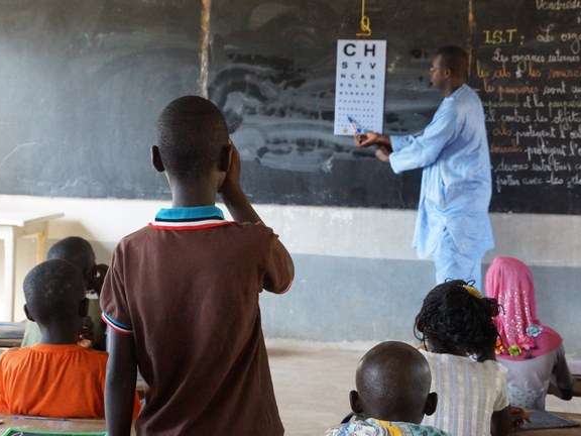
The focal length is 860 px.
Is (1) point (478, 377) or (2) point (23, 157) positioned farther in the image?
(2) point (23, 157)

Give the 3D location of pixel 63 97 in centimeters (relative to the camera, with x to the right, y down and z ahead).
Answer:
(-139, -74, 522)

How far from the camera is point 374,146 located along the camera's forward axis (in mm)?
5005

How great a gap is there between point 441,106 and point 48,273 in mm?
2885

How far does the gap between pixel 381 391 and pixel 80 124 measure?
4010 millimetres

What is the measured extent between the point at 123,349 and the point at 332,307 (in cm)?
366

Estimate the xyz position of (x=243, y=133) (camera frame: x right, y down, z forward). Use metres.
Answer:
(-0.28, -0.50, 5.12)

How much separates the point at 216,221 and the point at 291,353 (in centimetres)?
358

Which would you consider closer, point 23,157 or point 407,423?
point 407,423

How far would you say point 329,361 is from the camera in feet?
16.0

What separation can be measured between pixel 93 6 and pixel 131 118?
0.71m

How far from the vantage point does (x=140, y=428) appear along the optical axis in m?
1.57

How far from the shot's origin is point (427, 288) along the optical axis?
5.08 metres

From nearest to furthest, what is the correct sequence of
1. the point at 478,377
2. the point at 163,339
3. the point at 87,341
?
the point at 163,339, the point at 478,377, the point at 87,341

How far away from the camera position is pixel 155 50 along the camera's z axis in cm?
512

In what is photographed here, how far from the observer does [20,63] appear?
17.2ft

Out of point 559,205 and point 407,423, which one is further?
point 559,205

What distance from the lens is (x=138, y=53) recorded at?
514cm

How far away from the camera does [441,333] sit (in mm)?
2097

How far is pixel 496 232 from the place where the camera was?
194 inches

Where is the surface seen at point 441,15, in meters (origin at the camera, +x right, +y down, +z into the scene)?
(0.85, -1.14, 4.88)

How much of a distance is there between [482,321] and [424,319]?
0.14 meters

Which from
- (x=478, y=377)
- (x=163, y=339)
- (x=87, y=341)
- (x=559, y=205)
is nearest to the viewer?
(x=163, y=339)
